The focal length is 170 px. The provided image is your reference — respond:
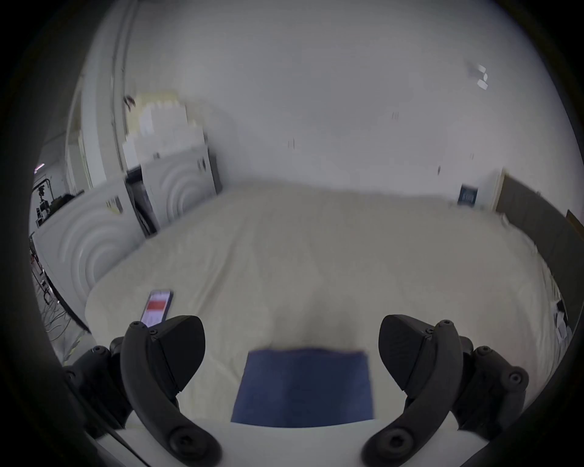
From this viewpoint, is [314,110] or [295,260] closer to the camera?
[295,260]

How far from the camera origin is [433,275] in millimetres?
380

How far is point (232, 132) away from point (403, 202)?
1.224 metres

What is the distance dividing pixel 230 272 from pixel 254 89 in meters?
1.146

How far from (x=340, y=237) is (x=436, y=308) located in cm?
37.1

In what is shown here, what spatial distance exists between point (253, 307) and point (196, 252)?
31.6 centimetres

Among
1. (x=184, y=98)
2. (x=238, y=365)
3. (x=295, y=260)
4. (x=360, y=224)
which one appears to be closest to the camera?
(x=238, y=365)

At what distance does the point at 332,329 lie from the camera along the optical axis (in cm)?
31.0

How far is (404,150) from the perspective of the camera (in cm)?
82.3

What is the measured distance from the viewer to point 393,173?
0.923 m

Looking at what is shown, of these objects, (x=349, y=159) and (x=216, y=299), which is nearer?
(x=216, y=299)

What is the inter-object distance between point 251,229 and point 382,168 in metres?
0.865

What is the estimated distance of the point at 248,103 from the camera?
930 millimetres

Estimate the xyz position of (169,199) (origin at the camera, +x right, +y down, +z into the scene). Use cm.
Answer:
(-71.3, -19.8, 82.1)

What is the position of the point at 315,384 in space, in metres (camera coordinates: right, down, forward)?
(0.034, 0.218, 0.186)

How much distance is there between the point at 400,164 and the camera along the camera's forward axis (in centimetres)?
87.5

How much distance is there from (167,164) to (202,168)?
0.300m

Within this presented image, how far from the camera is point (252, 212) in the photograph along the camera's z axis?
766mm

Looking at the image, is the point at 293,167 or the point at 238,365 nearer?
the point at 238,365

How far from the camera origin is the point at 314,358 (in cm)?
22.6

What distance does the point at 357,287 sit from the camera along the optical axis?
0.392 meters

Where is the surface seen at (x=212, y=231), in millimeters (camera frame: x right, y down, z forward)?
(-319, -11, 643)

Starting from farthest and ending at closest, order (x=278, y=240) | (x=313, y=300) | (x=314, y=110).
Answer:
(x=314, y=110) → (x=278, y=240) → (x=313, y=300)
